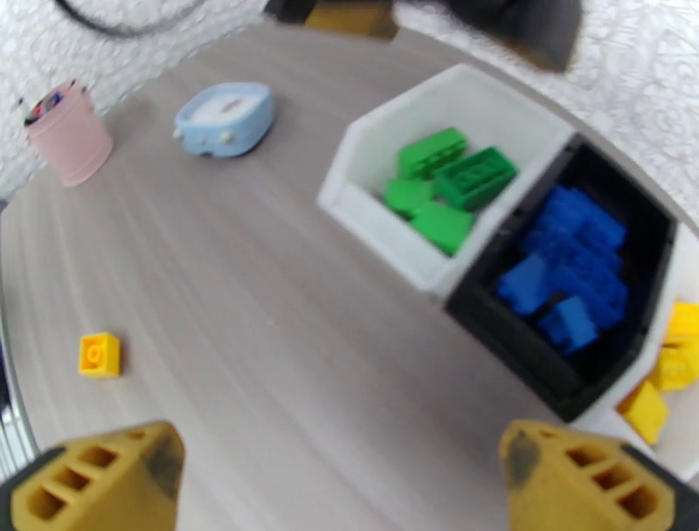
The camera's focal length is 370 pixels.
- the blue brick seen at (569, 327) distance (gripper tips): 17.1 cm
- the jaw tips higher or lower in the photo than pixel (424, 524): higher
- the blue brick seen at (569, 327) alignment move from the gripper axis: right: 13.6 cm, down: 3.7 cm
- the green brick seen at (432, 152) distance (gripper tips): 25.3 cm
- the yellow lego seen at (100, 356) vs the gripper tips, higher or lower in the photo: higher
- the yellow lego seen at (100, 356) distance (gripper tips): 24.5 cm
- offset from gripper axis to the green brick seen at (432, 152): right: 6.9 cm, up: 3.8 cm
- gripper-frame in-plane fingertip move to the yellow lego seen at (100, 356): left: 19.8 cm, down: 8.4 cm
